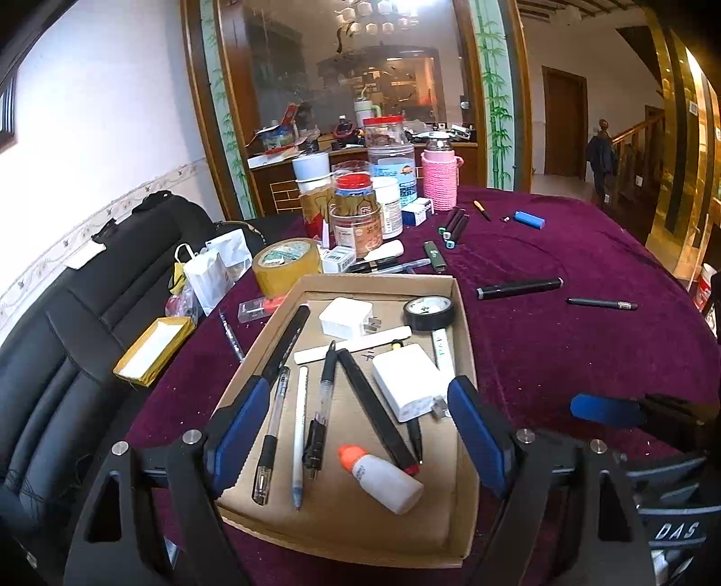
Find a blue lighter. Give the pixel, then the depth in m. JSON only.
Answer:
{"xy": [529, 219], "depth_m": 0.501}

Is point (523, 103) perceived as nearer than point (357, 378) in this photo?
No

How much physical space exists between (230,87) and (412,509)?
1.705 metres

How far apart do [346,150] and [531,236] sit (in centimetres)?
101.7

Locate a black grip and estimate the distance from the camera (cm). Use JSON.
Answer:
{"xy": [267, 455], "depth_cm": 19.8}

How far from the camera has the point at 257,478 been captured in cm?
18.1

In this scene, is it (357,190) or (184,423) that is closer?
(184,423)

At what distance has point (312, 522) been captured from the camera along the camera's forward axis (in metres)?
0.155

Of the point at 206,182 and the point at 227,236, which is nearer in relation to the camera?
the point at 227,236

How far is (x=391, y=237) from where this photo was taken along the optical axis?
0.510m

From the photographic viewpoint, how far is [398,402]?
7.82 inches

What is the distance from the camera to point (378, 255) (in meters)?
0.433

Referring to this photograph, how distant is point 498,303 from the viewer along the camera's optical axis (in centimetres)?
33.1

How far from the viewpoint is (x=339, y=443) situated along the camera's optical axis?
0.209m

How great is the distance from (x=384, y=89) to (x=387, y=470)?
5.021 ft

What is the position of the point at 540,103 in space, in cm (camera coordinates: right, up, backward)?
(290.8, 322.5, -282.8)

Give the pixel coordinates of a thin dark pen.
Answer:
[601, 304]

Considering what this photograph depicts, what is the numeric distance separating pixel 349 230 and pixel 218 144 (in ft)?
4.877

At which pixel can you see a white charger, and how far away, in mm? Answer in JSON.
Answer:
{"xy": [408, 383], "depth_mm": 210}

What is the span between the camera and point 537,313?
0.304 meters

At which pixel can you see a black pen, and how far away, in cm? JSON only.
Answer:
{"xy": [321, 405], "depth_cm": 23.7}

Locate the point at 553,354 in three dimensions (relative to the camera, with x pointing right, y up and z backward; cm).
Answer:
(21.6, -5.6, -25.0)

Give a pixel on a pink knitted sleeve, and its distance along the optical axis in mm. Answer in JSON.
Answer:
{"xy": [439, 178], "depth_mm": 546}
